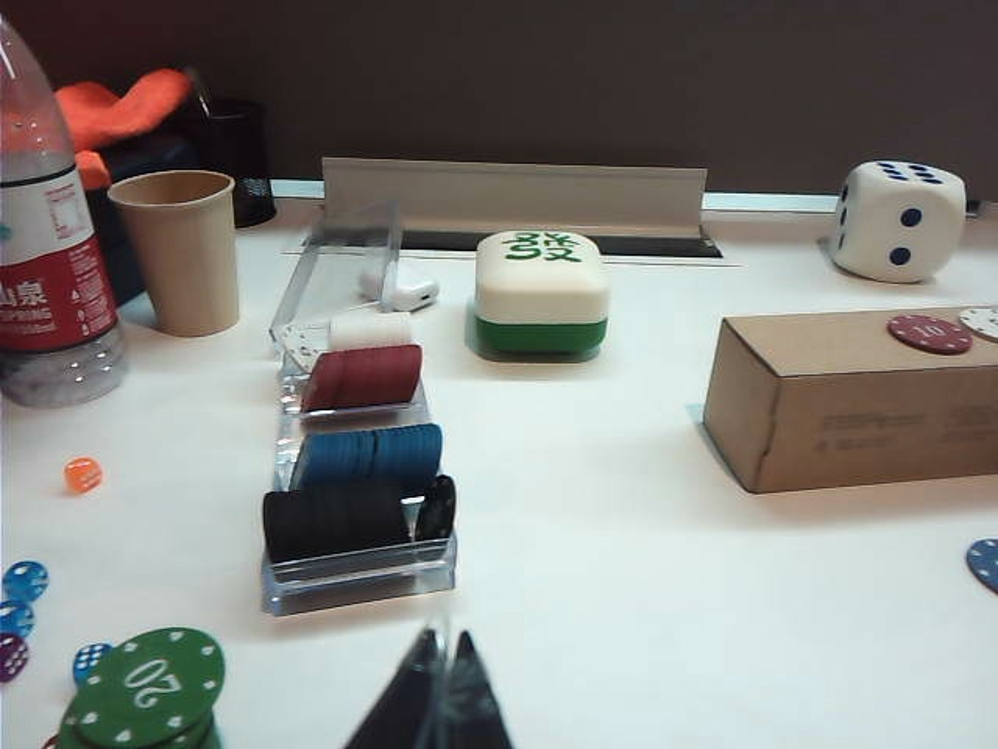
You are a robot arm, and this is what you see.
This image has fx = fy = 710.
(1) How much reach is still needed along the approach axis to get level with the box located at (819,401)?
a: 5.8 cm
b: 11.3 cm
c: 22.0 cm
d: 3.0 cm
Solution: c
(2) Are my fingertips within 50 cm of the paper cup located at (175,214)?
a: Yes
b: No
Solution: a
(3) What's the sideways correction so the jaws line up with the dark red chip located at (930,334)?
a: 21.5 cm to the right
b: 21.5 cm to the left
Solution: a
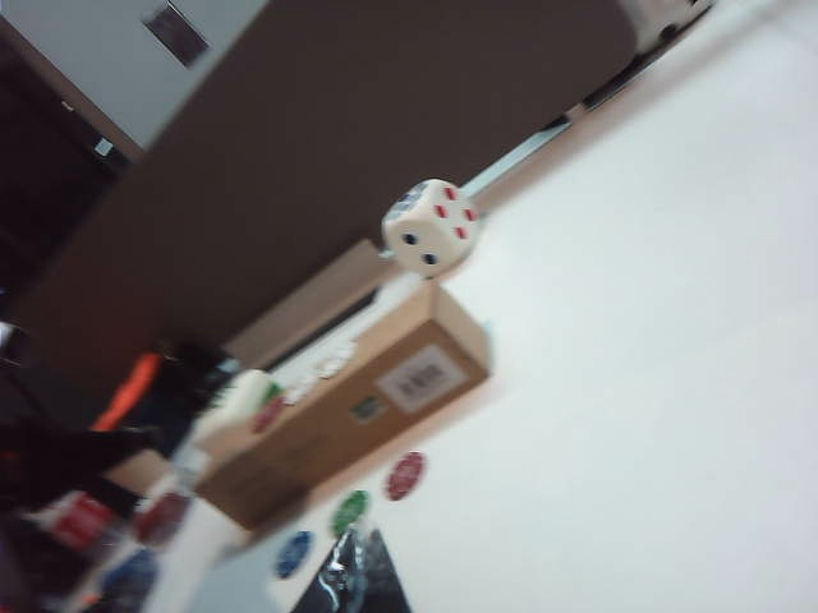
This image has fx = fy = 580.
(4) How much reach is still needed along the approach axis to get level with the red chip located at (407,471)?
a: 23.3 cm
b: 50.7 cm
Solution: a
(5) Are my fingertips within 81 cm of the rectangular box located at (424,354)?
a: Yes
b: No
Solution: a
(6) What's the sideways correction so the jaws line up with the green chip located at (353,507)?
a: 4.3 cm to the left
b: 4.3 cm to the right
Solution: a
